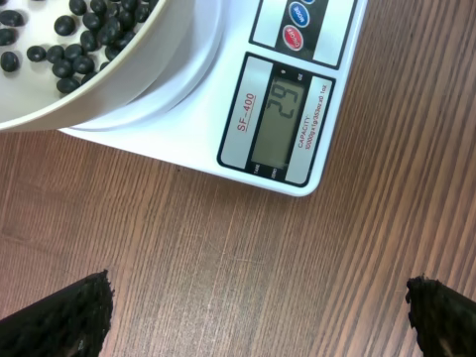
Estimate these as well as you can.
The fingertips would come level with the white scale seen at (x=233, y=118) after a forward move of 11.2 centimeters.
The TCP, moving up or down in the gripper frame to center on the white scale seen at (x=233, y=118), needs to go 2.2 centimeters up.
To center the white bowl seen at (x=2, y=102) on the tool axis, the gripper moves 13.4 centimeters left and 3.6 centimeters up.
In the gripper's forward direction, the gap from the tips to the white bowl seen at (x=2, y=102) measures 9.1 centimeters.
